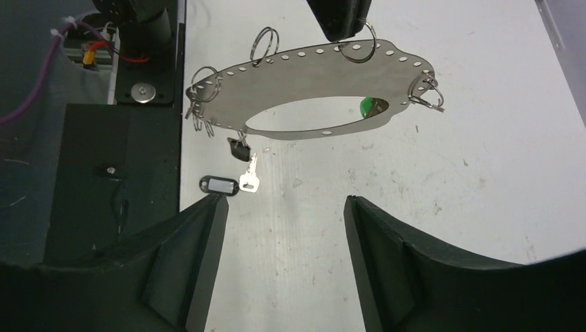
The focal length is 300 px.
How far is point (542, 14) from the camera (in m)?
0.631
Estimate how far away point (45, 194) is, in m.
0.329
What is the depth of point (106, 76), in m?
0.387
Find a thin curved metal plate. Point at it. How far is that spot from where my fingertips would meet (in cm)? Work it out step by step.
Where the fingertips would meet: at (284, 202), depth ≈ 14.9 cm
Thin curved metal plate: at (316, 75), depth ≈ 16.4 cm
Forward = object depth - fingertip depth = 16.4 - 14.9 = 1.5 cm
Right of the fingertips ≈ 1.7 cm
Down from the fingertips ≈ -6.7 cm
Total distance = sqrt(forward^2 + right^2 + down^2) = sqrt(1.5^2 + 1.7^2 + (-6.7)^2) = 7.1 cm
